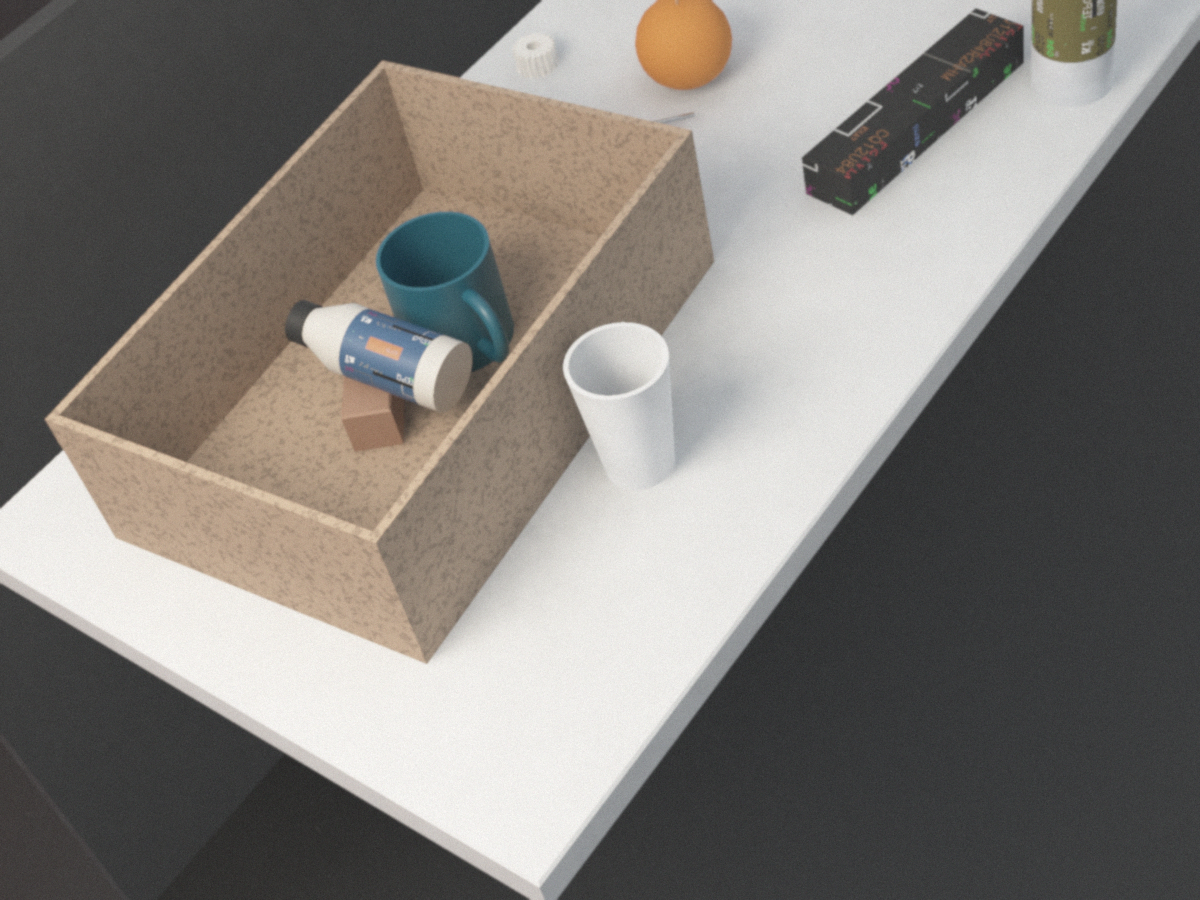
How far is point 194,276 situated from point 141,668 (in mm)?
628

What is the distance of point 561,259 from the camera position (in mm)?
1328

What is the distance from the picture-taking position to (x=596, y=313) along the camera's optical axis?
117.0 centimetres

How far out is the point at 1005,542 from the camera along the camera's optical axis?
1.979m

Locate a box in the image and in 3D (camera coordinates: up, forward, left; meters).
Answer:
(913,111), at (0.246, 1.318, -0.228)

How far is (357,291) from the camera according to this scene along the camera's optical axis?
1.344 metres

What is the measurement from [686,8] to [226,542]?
0.564m

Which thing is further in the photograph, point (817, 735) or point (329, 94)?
point (817, 735)

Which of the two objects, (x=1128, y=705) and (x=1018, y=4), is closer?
(x=1018, y=4)

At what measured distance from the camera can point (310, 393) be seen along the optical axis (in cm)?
128.0

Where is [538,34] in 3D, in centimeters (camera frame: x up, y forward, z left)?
(34.2, 149.1, 5.1)

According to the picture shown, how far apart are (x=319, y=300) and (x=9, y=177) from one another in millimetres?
276

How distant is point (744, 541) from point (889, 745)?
0.776 m

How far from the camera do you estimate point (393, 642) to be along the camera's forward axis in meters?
1.110

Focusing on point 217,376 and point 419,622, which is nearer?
point 419,622

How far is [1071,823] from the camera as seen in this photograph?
1.745 meters

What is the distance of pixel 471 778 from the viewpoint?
104.8cm

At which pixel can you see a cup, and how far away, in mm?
(631, 417), 1109 mm

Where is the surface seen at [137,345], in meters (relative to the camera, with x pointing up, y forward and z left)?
(0.068, 1.180, 0.301)
